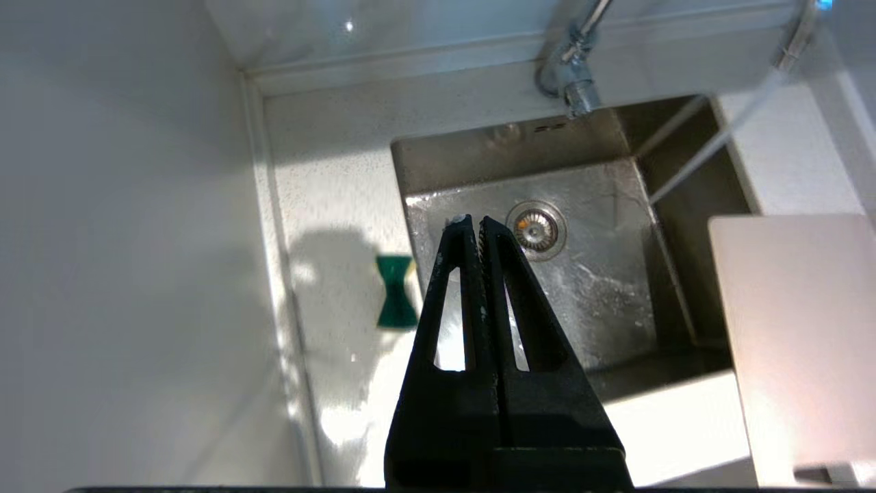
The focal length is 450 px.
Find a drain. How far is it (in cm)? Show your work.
Location: (536, 223)
Edge pixels: (523, 203), (555, 254)
Apparent size = sqrt((555 - 523)^2 + (254 - 203)^2) = 60 px
Actual size: about 11.6 cm
Distance from the camera = focal length * actual size / apparent size = 450 * 11.6 / 60 = 87.0 cm
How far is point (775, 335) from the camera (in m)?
0.634
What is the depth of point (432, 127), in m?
0.676
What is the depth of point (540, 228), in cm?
84.8
